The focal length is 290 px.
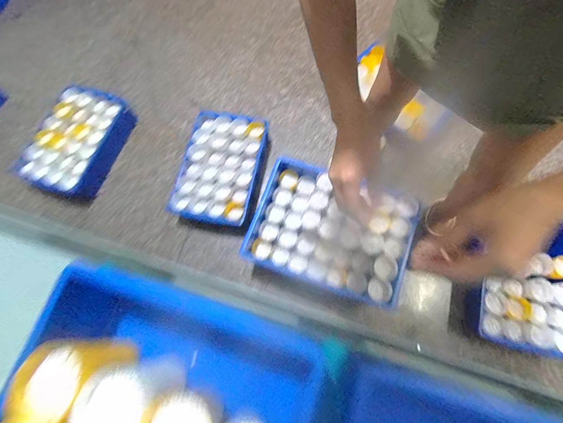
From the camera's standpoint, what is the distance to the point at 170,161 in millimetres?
1123

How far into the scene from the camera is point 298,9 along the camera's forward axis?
1225 millimetres

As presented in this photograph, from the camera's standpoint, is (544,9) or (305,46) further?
(305,46)

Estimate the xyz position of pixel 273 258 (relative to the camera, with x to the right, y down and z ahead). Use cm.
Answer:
(-2.5, 14.9, 91.1)

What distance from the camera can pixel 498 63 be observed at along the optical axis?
1.363ft

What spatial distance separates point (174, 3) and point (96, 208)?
3.222 ft

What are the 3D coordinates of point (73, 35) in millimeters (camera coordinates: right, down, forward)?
(-906, -767, 1261)

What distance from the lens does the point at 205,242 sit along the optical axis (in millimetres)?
1036

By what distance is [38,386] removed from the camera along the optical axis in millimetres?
269

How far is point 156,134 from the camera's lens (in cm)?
115.5

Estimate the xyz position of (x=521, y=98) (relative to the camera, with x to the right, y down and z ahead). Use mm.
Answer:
(355, -166, 409)

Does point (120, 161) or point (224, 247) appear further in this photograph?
point (120, 161)

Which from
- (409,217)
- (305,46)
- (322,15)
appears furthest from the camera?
(305,46)

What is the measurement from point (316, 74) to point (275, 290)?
88.2cm

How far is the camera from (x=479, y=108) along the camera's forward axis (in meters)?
0.449

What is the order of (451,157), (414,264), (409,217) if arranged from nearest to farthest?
(409,217)
(414,264)
(451,157)

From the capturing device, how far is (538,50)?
1.247 feet

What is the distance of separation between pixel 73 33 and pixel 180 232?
3.381 ft

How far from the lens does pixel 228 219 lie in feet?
3.139

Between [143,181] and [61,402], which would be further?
[143,181]

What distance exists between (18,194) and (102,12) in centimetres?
87.9

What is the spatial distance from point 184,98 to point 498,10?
1.071 m

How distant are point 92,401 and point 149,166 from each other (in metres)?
0.982
